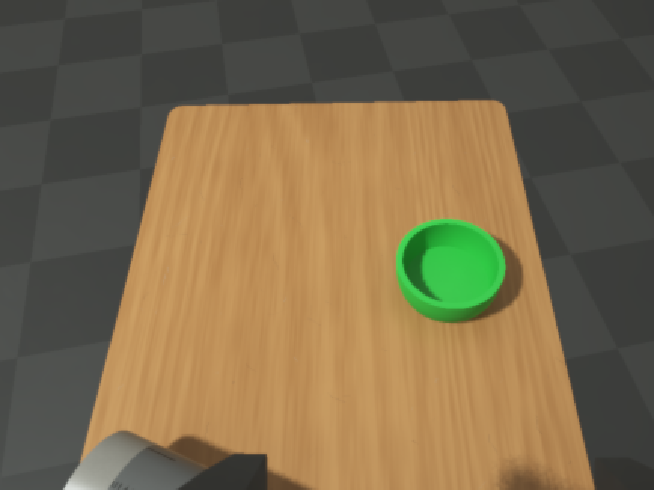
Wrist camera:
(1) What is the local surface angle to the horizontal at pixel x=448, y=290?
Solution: roughly 0°
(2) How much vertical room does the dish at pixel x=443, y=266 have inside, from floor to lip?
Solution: roughly 1.7 centimetres
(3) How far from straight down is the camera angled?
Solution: roughly 36°
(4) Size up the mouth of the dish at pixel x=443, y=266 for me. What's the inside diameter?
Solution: roughly 4.8 centimetres
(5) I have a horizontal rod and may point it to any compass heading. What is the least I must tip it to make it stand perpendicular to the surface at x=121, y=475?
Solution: roughly 77°
